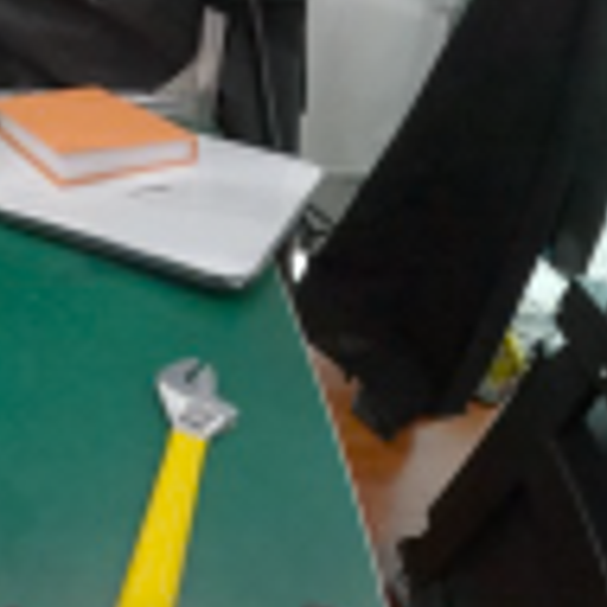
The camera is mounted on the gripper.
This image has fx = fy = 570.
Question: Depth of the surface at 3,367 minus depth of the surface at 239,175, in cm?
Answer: -26.6 cm.

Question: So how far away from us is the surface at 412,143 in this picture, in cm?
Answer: 115.1 cm.

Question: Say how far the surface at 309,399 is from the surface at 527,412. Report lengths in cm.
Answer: 51.3 cm.

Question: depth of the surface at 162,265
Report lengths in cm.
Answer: 42.3 cm.

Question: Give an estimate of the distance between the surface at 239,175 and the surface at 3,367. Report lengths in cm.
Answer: 34.3 cm.

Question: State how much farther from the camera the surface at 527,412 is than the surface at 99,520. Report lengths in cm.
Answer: 50.2 cm.

